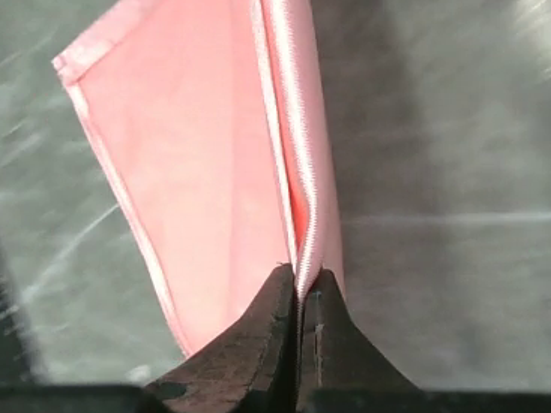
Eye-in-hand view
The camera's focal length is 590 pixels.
Estimate the camera's range to the napkin at pixel (215,138). Use a full sentence.
=> The camera is separated from the napkin at pixel (215,138) by 0.312 m.
Which is the more distant of the surface at (389,244) and the surface at (51,86)? Use a full sentence.
=> Measured from the camera, the farther of the surface at (389,244) and the surface at (51,86) is the surface at (51,86).
which one is more distant the surface at (44,376) or the surface at (413,295)
Use a full sentence.
=> Out of the surface at (44,376) and the surface at (413,295), the one further from the camera is the surface at (44,376).
Estimate depth: the surface at (539,296). Use a full sentence.
=> In this image, the depth of the surface at (539,296) is roughly 0.245 m.
How far do you reckon the surface at (539,296) is from the napkin at pixel (215,138)? Reply in plain English.
=> Straight-line distance, the surface at (539,296) to the napkin at pixel (215,138): 0.176 m.
Next, the distance between the surface at (413,295) and the surface at (389,182). Use a full sentence.
=> The straight-line distance between the surface at (413,295) and the surface at (389,182) is 0.054 m.
Camera-to-surface at (389,182) range? Use a full sentence.
=> The distance from the camera to the surface at (389,182) is 0.273 m.
What distance separates the surface at (416,266) from the camera? Use a full sentence.
=> In this image, the depth of the surface at (416,266) is roughly 0.269 m.
